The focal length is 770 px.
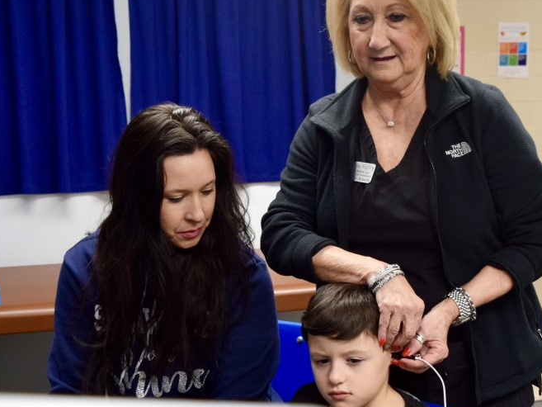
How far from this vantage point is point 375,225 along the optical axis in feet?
4.83

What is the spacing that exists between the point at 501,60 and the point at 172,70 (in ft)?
4.79

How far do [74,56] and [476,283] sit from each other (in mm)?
2261

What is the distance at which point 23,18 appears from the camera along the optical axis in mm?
3104

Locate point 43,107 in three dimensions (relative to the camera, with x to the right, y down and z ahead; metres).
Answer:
(-0.94, -0.39, 3.17)

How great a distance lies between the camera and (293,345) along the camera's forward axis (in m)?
1.89

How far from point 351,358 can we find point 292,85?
2.11m

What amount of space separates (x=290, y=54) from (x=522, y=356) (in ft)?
7.43

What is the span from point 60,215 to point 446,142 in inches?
87.8

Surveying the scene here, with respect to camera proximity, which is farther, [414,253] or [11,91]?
[11,91]

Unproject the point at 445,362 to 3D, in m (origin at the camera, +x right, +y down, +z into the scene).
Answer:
(0.33, 0.30, 1.46)

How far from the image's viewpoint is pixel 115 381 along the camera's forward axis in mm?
1599

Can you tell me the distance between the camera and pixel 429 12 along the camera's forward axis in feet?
4.57

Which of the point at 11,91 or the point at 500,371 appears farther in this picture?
the point at 11,91

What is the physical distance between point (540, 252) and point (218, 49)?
2.19m

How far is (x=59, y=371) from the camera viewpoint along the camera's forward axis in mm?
1605

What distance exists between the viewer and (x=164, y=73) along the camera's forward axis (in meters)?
3.32

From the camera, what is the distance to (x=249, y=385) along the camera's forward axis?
5.33ft

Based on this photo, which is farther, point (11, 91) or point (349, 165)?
point (11, 91)

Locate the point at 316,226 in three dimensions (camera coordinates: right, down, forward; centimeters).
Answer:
(9, 5, 158)

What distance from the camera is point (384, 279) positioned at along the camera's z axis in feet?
4.61
